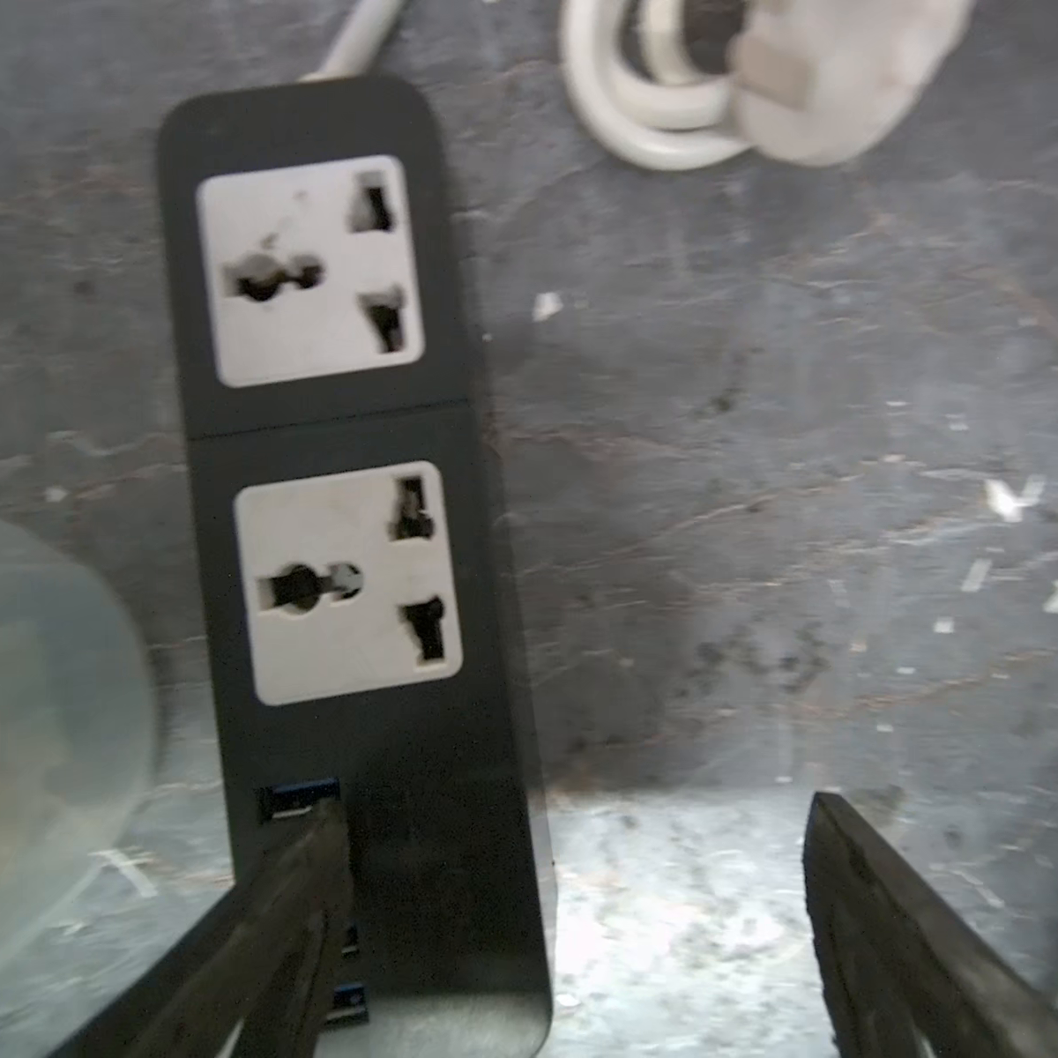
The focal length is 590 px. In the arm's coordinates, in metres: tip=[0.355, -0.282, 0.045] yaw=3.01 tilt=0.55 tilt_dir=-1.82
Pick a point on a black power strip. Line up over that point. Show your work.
Black power strip: at (425, 755)
Going straight down, the gripper lands at: (569, 771)
Offset right in the picture ≈ -0.025 m
Offset up in the picture ≈ 0.014 m
Picture right, in the arm's axes = (cos(yaw), sin(yaw)) = (cos(3.01), sin(3.01)) = (-0.991, 0.131)
Picture up, in the arm's axes = (-sin(yaw), cos(yaw)) = (-0.131, -0.991)
Move = offset right × picture right + offset up × picture up = -0.025 × (-0.991, 0.131) + 0.014 × (-0.131, -0.991) = (0.023, -0.017) m
Target = tip + move = (0.355, -0.282) + (0.023, -0.017) = (0.378, -0.299) m
Length of the move = √(0.023² + (-0.017)²) = 0.029 m
Already lined up (within 0.02 m)? 0.029 ≥ 0.02, so no
